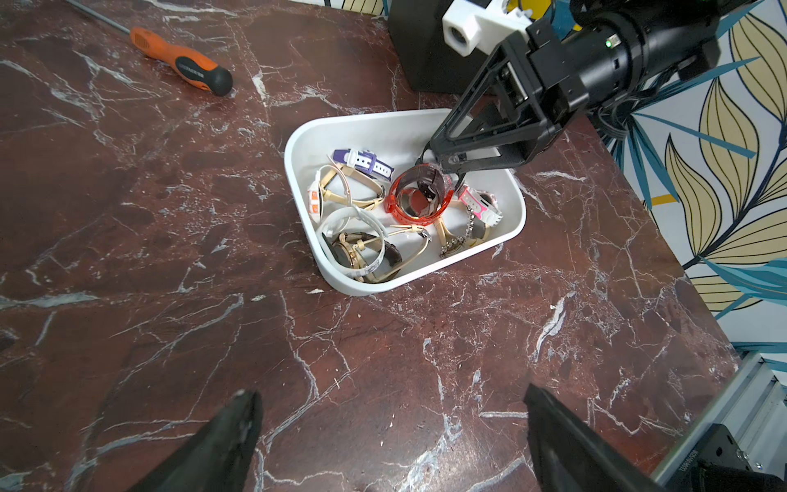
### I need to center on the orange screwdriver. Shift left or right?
left

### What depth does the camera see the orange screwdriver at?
about 27.8 centimeters

